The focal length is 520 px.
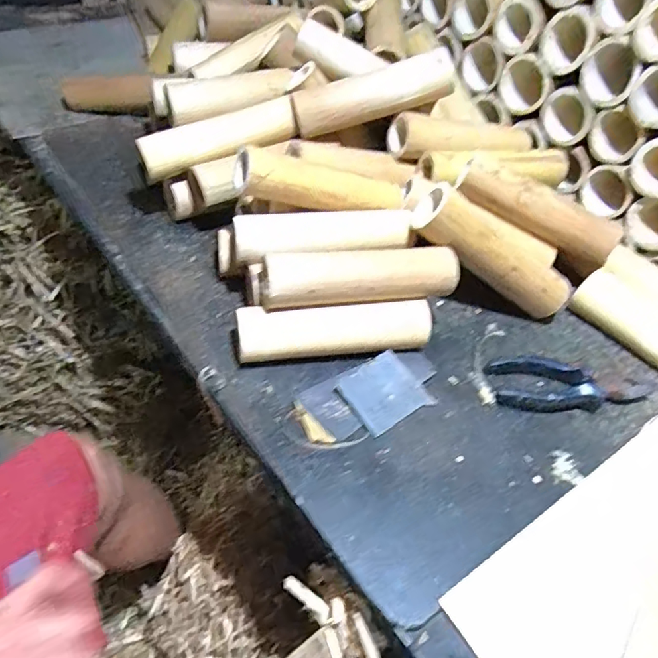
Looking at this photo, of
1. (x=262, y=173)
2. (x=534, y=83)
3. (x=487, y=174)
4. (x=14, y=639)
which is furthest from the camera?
(x=534, y=83)

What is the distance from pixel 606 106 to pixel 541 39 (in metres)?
0.11

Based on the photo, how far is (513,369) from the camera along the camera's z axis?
50.5cm

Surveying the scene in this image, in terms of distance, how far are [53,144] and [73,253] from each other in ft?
0.64

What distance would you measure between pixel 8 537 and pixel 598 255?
0.63 m

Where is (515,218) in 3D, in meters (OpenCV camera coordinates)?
(0.201, -0.119, 0.558)

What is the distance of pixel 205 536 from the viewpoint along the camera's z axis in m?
0.74

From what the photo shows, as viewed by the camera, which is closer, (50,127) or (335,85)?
(335,85)

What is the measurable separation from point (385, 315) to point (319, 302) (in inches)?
2.58

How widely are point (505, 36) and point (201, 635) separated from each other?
844mm

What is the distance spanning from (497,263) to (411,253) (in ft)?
0.29

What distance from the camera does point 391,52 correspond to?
2.073ft

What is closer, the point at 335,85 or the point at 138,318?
the point at 335,85

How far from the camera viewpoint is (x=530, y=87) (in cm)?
64.1

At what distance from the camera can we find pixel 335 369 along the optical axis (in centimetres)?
48.8

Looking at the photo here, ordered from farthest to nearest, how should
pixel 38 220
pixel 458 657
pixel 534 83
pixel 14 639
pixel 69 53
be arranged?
pixel 69 53 > pixel 38 220 > pixel 534 83 > pixel 458 657 > pixel 14 639

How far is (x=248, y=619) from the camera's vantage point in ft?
2.09

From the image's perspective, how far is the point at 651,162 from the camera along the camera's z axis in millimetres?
553

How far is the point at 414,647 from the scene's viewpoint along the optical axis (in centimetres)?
33.9

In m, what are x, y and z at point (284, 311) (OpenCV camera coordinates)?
(-0.040, -0.016, 0.471)

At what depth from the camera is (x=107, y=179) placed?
677 mm

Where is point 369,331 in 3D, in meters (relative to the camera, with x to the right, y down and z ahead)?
(0.038, 0.003, 0.487)

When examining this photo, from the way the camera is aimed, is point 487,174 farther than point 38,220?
No
